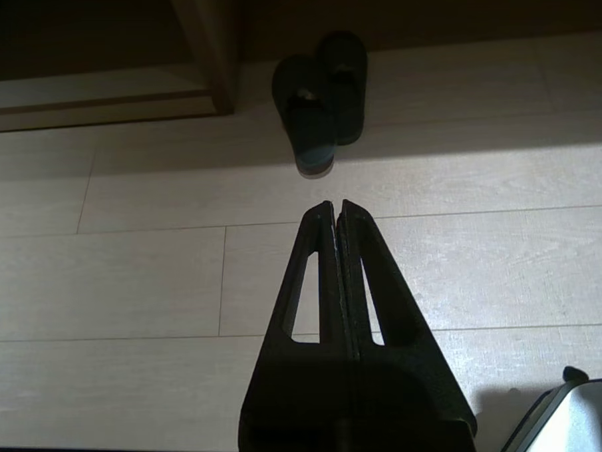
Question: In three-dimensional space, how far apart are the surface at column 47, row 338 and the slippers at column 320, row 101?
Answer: 0.645 meters.

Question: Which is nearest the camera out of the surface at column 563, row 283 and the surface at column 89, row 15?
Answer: The surface at column 563, row 283.

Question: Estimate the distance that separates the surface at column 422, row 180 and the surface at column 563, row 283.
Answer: 0.283 meters.

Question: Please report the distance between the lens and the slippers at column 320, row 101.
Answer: 0.822 meters.

